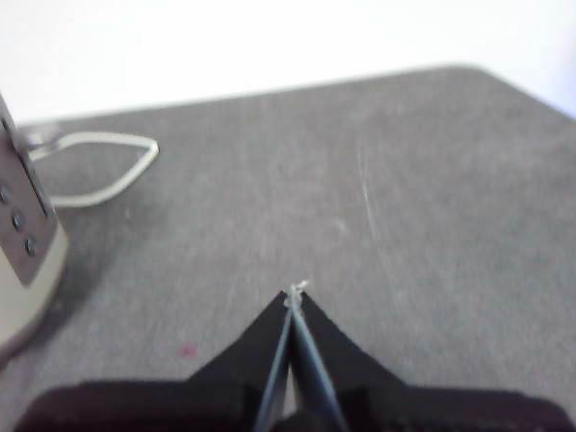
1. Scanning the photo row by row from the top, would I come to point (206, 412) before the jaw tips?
No.
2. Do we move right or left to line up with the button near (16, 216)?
Left.
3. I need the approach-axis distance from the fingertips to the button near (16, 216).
156 millimeters.
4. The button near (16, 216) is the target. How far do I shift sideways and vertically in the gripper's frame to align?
Left: 187 millimeters, down: 33 millimeters.
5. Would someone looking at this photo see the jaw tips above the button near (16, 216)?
No.
